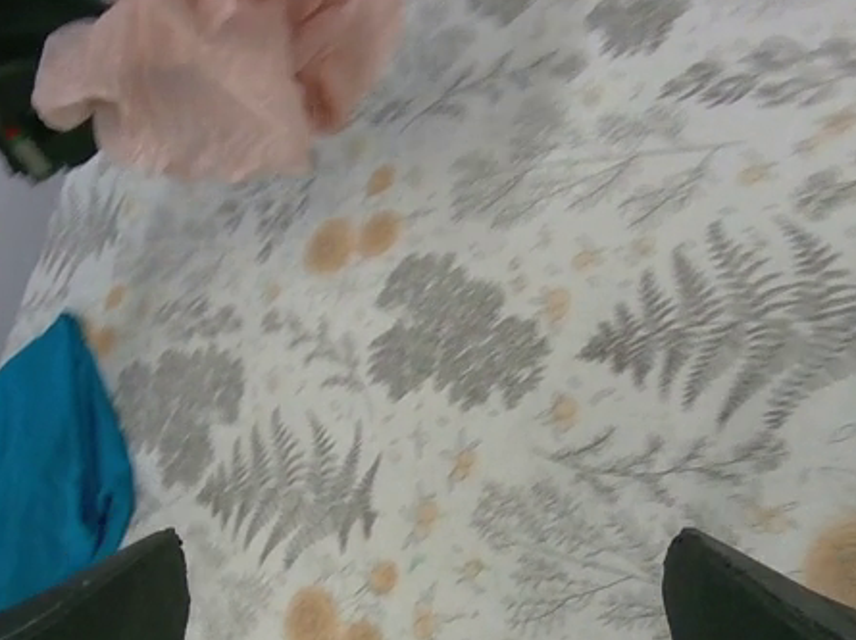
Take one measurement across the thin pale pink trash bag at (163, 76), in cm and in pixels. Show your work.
True size ~ 13.0 cm
Edges: (37, 76), (377, 76)
Size in the image = 377 - 37 = 340 px
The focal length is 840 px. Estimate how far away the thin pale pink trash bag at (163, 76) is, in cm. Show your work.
Depth = focal length * true size / size in the image = 840 * 13.0 / 340 = 32.1 cm
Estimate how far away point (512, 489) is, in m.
0.423
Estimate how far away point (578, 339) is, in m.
0.420
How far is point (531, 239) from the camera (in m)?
0.450
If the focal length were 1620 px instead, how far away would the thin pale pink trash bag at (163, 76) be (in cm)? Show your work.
Depth = focal length * true size / size in the image = 1620 * 13.0 / 340 = 61.9 cm
